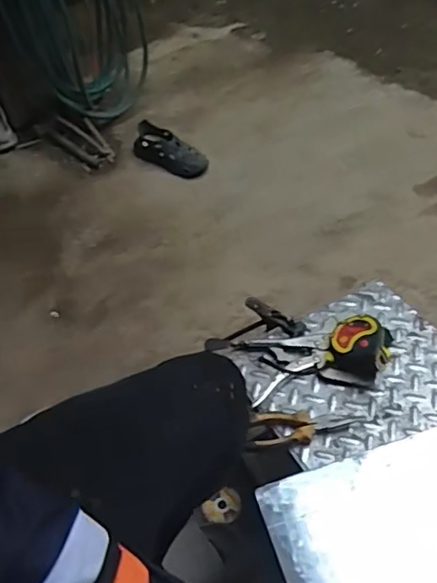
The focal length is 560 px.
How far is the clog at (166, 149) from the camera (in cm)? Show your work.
Endpoints: (137, 136), (207, 169)
Physical span: about 24.2 cm
Span in the image = sqrt((207 - 137)^2 + (169 - 136)^2) = 77 px
Depth = focal length * physical span / span in the image = 560 * 24.2 / 77 = 176.0 cm
